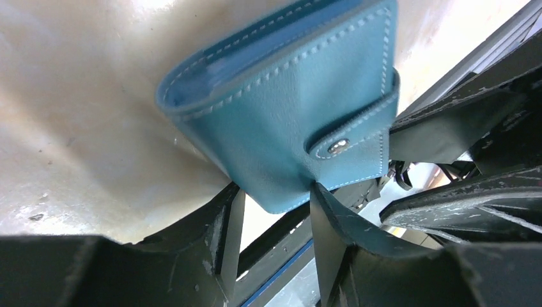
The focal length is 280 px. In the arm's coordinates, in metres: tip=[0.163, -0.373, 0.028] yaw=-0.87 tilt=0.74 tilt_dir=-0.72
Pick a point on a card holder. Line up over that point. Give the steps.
Card holder: pixel (279, 99)
Spot straight below the gripper: (275, 189)
Error right in the picture: about -0.012 m
Error up in the picture: about 0.069 m
Picture right, in the arm's axes = (cos(yaw), sin(yaw)) = (cos(-0.87), sin(-0.87)) = (0.645, -0.764)
Picture up, in the arm's axes = (-sin(yaw), cos(yaw)) = (0.764, 0.645)
Move = error right * picture right + error up * picture up = -0.012 * (0.645, -0.764) + 0.069 * (0.764, 0.645) = (0.045, 0.054) m
Target = tip + move = (0.163, -0.373) + (0.045, 0.054) = (0.208, -0.319) m
Length of the move = sqrt(0.045^2 + 0.054^2) = 0.070 m
Lined up to begin with (within 0.02 m)? 0.070 >= 0.02, so no
